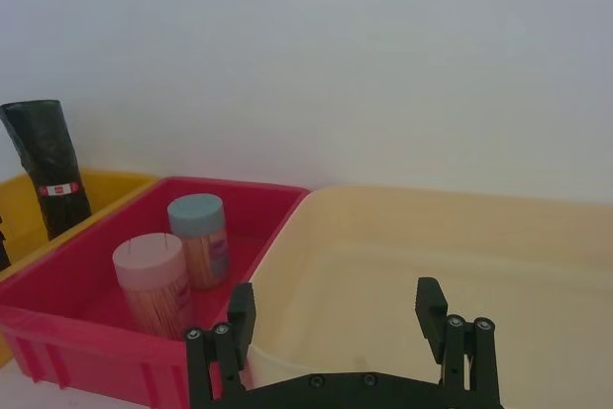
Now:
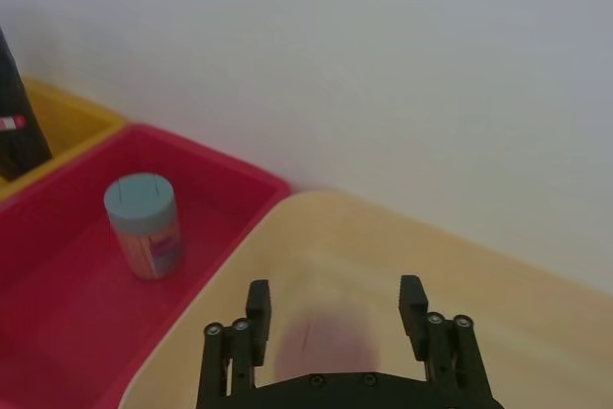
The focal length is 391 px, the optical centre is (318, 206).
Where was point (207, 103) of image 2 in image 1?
[229, 143]
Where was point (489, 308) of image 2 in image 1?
[493, 248]
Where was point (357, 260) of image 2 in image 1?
[376, 242]
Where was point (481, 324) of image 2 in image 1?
[491, 264]
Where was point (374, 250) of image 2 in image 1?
[388, 226]
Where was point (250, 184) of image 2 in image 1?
[274, 198]
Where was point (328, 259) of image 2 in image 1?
[351, 248]
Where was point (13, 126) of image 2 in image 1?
[69, 191]
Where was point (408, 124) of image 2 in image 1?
[389, 112]
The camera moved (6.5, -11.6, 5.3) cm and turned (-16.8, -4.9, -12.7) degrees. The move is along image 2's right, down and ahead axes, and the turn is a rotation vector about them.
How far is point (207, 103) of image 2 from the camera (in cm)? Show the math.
Match in image 1: (229, 143)
Lens distortion: small
With the camera's turn undone = (229, 143) rotated by (16.8, 4.9, 12.7) degrees = (287, 2)
Shift in y = 2 - 103 = -101 px
Pixels from centre = 2 - 206 = -204 px
Depth = (focal length · move down - pixels from centre · move ahead) / shift = (391 · (-11.6) - (-204) · 5.3) / (-101) = (-4535.6 - (-1081.2)) / (-101) = -3454.4 / (-101) = 34.2 cm
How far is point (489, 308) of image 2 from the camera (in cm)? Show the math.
Match in image 1: (493, 248)
Lens distortion: small
With the camera's turn undone = (493, 248) rotated by (16.8, 4.9, 12.7) degrees = (533, 176)
Shift in y = 176 - 308 = -132 px
Pixels from centre = 176 - 206 = -30 px
Depth = (focal length · move down - pixels from centre · move ahead) / shift = (391 · (-11.6) - (-30) · 5.3) / (-132) = (-4535.6 - (-159)) / (-132) = -4376.6 / (-132) = 33.2 cm
